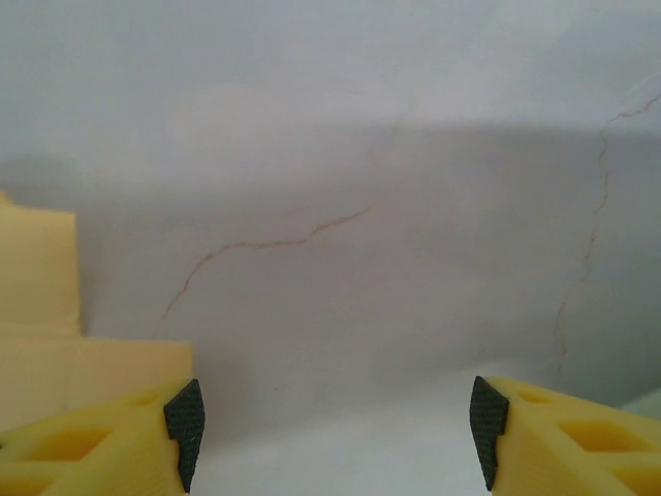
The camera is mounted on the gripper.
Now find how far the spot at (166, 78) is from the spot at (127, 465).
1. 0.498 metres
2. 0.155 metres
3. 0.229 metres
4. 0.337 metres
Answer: 2
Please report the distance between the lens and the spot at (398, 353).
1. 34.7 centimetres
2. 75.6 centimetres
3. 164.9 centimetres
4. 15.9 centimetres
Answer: 4
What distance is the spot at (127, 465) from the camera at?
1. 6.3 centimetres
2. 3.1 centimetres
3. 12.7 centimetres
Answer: 1
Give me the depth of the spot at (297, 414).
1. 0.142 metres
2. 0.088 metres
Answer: 1
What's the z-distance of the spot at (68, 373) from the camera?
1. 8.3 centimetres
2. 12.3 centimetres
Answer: 2
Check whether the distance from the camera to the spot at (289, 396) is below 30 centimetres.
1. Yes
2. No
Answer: 1
